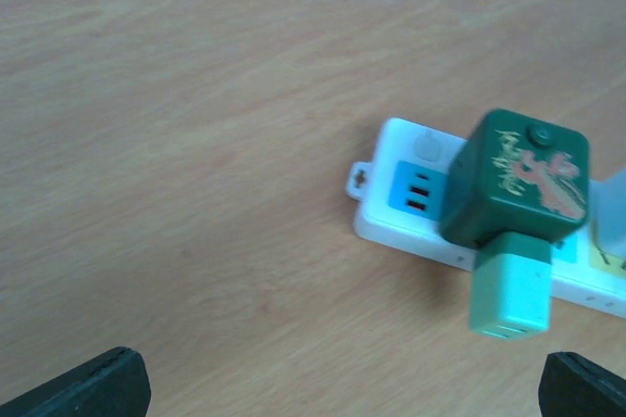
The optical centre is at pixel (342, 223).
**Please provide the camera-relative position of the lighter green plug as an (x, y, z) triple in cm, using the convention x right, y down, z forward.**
(7.8, 2.6, 19.6)

